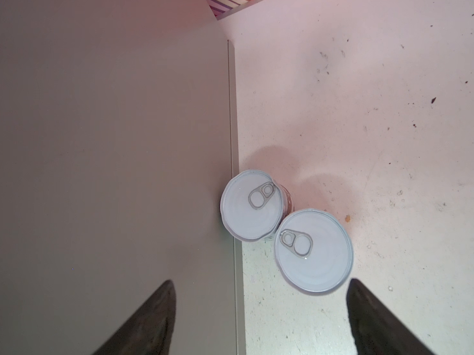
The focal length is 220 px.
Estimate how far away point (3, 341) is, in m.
0.085
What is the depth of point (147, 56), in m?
0.186
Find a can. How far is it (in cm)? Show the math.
Location: (255, 200)
Endpoints: (230, 232), (274, 181)
Apparent span = √((274 − 230)² + (232 − 181)²) = 67 px
True span ≈ 7.4 cm
Distance = focal length × true span / apparent span = 220 × 7.4 / 67 = 24.3 cm
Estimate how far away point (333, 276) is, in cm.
19.8
